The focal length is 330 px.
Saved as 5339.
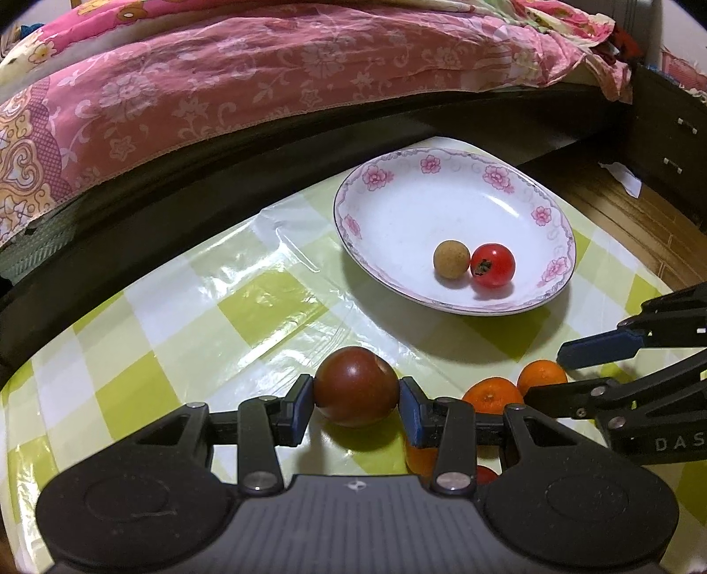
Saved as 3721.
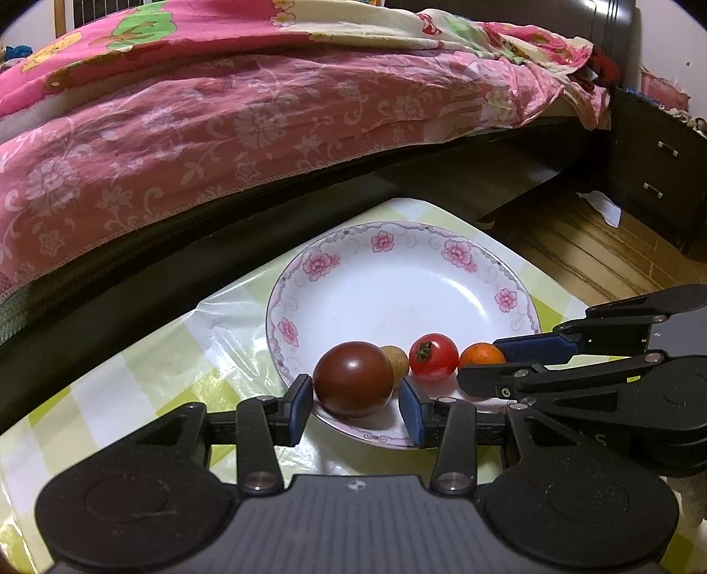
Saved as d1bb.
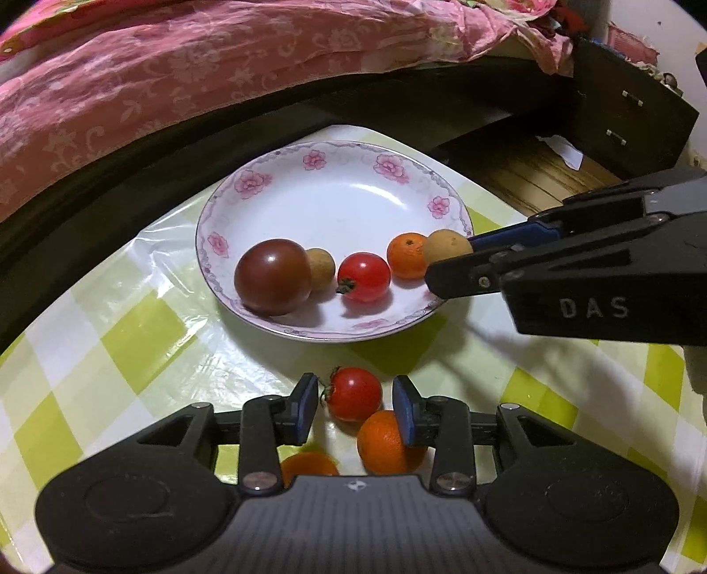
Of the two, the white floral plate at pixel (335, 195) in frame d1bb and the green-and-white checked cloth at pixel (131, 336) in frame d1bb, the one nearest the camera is the green-and-white checked cloth.
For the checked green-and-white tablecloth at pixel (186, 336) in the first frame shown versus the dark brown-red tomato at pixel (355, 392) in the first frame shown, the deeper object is the checked green-and-white tablecloth.
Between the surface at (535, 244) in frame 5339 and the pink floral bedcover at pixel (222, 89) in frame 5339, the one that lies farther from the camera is the surface at (535, 244) in frame 5339.
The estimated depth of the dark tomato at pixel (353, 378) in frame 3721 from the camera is 15.1 cm.
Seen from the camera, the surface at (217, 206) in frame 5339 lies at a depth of 24.4 cm.
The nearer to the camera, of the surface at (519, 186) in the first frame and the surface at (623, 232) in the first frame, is the surface at (519, 186) in the first frame.
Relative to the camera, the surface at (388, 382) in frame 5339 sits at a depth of 14.2 cm.
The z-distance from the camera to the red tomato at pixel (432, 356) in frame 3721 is 18.3 cm.
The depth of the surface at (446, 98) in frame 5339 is 32.4 cm.
